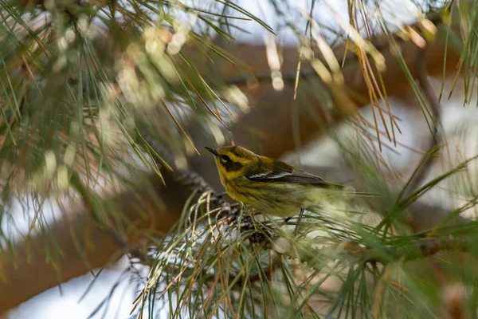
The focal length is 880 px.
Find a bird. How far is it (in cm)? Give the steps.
Position in the image: (268, 183)
Edges: (205, 147), (319, 201)
Size in pixels = √((319 − 205)² + (201 − 147)²) = 126 px
Actual size ≈ 8.6 cm
Distance = focal length × actual size ÷ size in pixels = 880 × 8.6 ÷ 126 = 60.1 cm
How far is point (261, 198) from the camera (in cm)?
58.0
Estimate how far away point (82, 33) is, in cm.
42.8
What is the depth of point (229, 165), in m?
0.601
